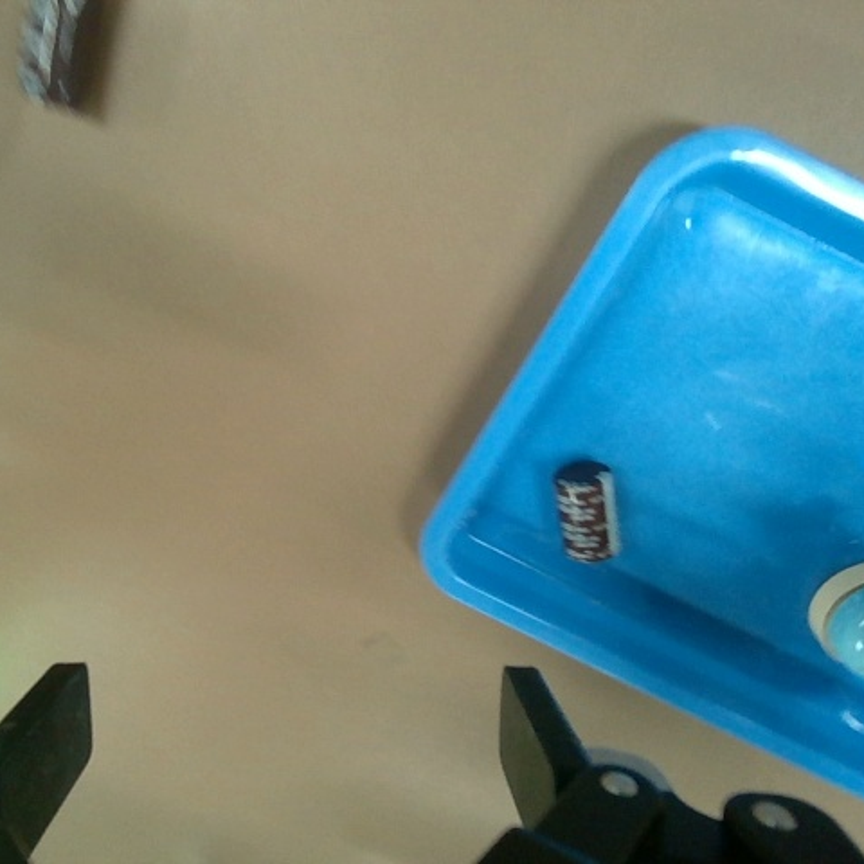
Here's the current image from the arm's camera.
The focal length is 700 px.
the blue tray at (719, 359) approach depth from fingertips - 0.185m
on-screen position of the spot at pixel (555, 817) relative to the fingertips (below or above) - Below
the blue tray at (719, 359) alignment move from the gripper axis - 0.197m to the right and 0.086m up
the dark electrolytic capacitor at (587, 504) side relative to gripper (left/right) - Right
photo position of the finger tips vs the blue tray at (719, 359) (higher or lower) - Lower
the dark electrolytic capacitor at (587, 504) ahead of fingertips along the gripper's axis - 0.191m
